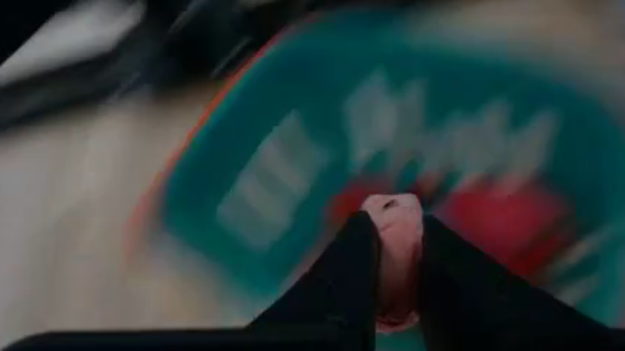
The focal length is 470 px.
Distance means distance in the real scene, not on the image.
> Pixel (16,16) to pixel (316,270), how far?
Just about 12.7 cm.
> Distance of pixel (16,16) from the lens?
I'd say 14.2 cm.
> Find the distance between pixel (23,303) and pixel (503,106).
~36.8 cm
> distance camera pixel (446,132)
Roughly 29.1 cm.
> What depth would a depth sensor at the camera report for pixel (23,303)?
Close to 36.6 cm.
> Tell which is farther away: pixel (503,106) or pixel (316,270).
My answer is pixel (503,106).
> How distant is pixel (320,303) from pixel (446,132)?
About 24.5 cm.
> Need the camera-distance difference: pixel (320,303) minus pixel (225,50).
Approximately -36.0 cm.
